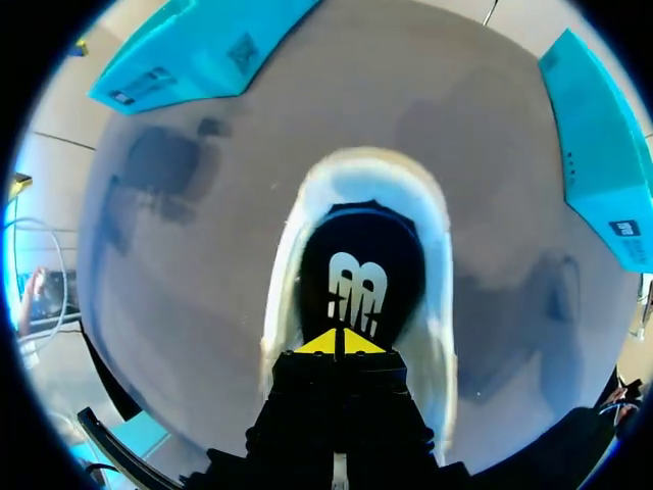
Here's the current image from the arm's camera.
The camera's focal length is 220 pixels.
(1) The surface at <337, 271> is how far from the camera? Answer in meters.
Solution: 0.100
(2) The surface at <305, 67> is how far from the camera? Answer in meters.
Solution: 0.174
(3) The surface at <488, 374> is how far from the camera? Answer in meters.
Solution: 0.162
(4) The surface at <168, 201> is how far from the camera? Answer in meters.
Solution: 0.191
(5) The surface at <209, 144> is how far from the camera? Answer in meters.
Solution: 0.185
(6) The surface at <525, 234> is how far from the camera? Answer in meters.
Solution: 0.157
